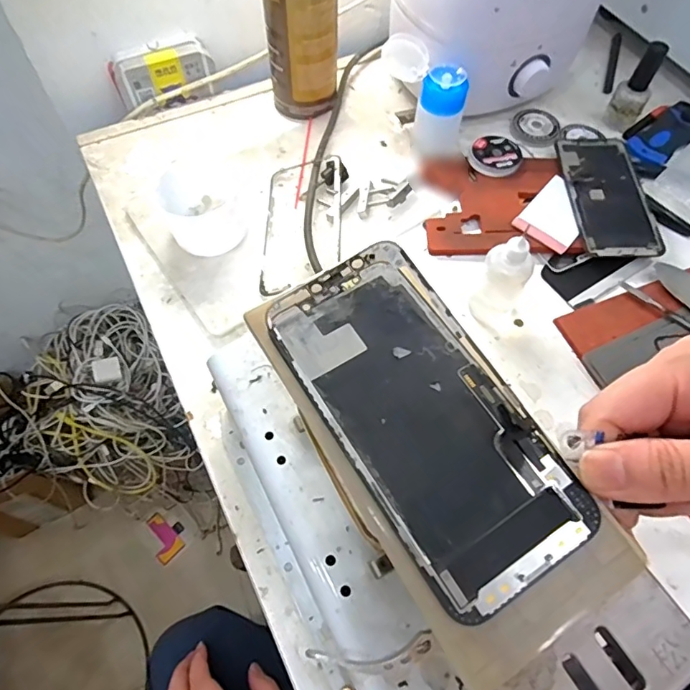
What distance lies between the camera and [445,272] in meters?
0.428

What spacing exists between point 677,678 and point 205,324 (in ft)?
1.104

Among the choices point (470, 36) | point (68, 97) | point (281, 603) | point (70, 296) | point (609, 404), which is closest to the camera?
point (609, 404)

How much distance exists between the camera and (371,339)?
0.221 metres

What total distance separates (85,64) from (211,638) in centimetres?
56.5

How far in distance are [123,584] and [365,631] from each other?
3.024ft

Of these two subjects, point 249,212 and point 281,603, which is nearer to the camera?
point 281,603

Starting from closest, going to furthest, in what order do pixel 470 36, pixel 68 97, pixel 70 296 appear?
pixel 470 36 < pixel 68 97 < pixel 70 296

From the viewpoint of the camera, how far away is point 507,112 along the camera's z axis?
0.525 metres

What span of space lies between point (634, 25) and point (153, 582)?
116.2cm

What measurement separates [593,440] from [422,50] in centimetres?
40.2

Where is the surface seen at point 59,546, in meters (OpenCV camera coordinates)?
(-0.595, 0.419, 1.049)

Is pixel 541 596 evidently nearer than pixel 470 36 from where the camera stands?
Yes

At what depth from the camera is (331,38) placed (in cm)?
45.6

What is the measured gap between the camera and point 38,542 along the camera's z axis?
103.9 cm

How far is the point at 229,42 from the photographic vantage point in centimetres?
50.9

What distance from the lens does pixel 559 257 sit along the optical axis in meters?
0.432

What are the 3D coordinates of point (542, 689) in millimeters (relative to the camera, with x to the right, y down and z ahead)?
(65, 114, 166)

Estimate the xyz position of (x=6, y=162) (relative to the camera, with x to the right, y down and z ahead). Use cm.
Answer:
(-45.8, -24.7, 68.2)

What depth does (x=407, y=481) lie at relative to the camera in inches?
7.62

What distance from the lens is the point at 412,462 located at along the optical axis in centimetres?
19.7

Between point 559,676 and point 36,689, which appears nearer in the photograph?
point 559,676

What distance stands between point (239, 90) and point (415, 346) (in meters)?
0.429
